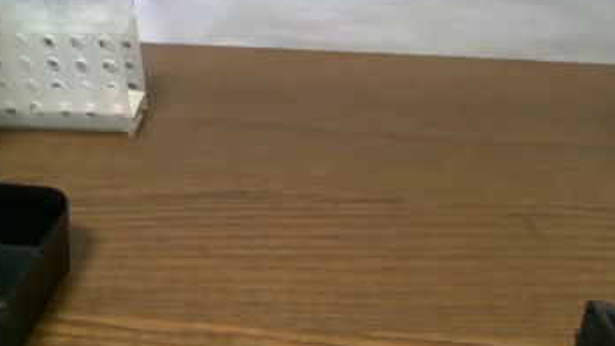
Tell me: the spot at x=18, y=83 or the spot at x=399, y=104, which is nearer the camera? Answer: spot at x=18, y=83
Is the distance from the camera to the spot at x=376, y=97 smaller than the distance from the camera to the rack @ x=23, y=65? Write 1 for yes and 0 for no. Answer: 0
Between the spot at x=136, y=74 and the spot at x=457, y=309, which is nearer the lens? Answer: spot at x=457, y=309
